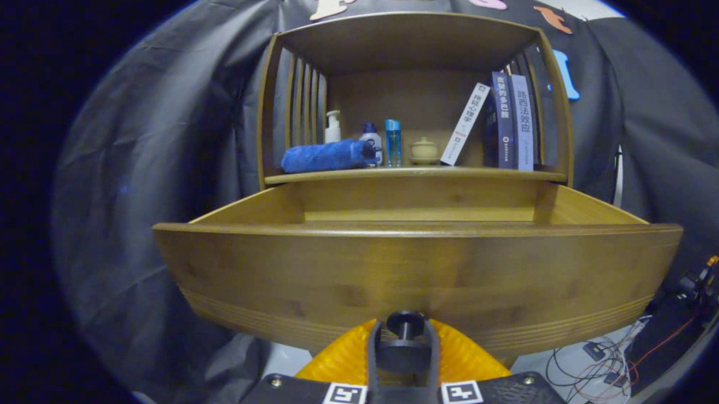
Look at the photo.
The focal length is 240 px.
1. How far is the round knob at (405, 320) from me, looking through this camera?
About 130 mm
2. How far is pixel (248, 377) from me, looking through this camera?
About 535 mm
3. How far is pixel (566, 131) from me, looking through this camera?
About 268 mm
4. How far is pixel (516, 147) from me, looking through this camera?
About 398 mm
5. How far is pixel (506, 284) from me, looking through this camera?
About 119 mm
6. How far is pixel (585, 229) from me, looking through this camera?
About 101 mm
